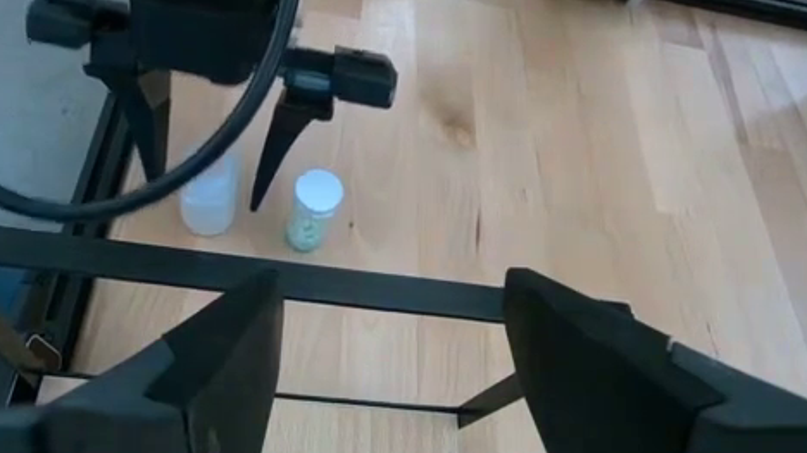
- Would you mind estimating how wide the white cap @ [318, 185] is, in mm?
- About 25 mm.
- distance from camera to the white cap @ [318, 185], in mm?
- It's 306 mm away.
